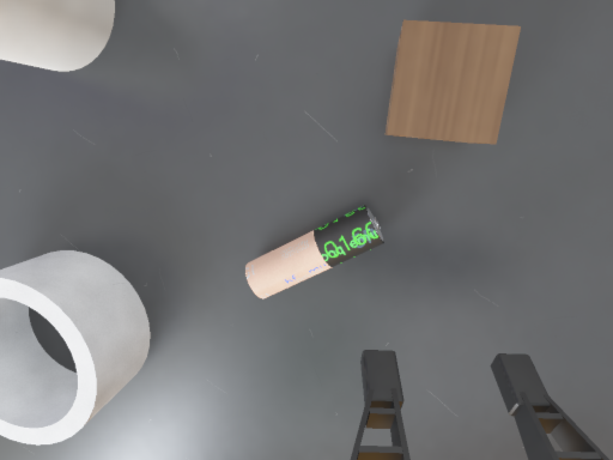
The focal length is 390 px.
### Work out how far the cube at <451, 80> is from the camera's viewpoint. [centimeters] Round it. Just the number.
14

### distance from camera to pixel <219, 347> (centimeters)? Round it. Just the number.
23

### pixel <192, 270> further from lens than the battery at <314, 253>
Yes.

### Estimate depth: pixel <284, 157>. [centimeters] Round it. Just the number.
20

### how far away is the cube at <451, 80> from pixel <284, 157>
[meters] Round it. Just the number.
0.09

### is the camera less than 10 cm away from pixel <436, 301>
No.

